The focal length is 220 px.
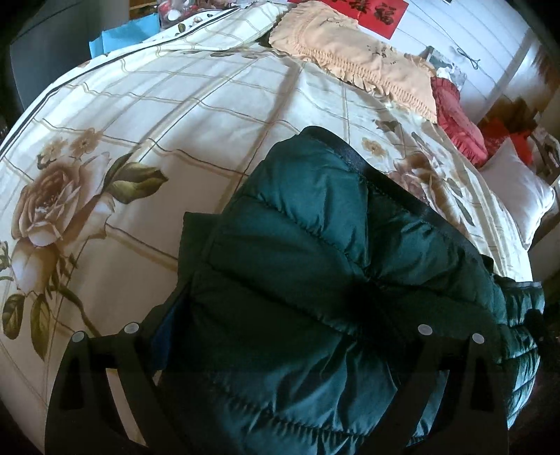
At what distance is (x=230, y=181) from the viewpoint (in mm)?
188

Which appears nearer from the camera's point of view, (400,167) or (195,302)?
(195,302)

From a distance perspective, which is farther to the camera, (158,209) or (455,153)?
(455,153)

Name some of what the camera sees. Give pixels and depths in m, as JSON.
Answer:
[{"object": "bed", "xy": [210, 105], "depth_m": 0.239}]

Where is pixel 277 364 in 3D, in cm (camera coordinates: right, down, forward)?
(0.0, 5.7, 7.8)

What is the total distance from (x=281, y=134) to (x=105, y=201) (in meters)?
0.193

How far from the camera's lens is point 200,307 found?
0.093 meters

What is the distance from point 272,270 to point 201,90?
0.291 m

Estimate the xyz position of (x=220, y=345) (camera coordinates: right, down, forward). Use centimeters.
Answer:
(-2.5, 5.1, 8.2)

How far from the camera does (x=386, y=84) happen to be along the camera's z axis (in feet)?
1.734

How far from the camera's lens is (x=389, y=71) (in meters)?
0.510

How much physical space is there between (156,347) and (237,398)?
39 millimetres

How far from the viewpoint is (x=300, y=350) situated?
8.4 cm

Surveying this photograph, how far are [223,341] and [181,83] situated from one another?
0.353 meters

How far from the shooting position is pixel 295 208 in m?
0.106

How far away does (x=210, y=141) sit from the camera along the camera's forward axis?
0.206m

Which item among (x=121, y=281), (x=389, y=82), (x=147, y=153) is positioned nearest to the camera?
(x=121, y=281)

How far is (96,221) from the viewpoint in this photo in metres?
0.136
